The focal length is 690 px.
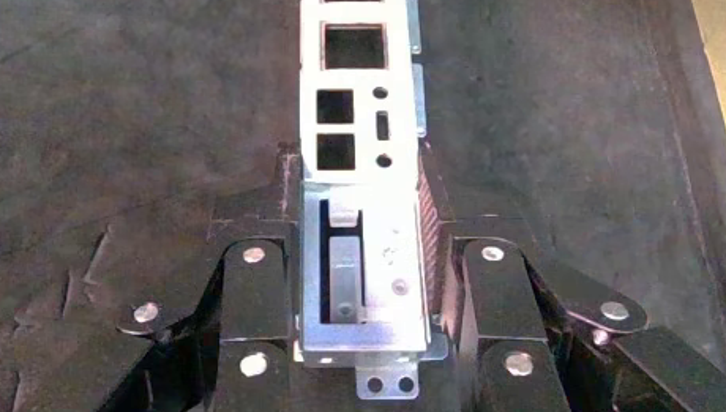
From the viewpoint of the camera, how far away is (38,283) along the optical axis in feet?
0.513

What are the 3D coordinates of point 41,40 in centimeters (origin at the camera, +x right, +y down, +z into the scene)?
(-8.4, -4.3, 17.2)

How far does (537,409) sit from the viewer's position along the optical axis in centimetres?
9.0

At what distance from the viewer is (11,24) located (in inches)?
6.64

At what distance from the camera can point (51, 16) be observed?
0.175 metres

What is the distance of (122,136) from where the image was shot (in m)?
0.178

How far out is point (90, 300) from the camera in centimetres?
16.1

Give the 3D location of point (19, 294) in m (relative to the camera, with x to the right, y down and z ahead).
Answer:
(-0.079, 0.020, 0.153)

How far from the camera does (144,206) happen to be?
175 millimetres

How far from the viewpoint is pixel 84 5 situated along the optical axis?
181 mm

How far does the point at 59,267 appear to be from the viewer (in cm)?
16.0
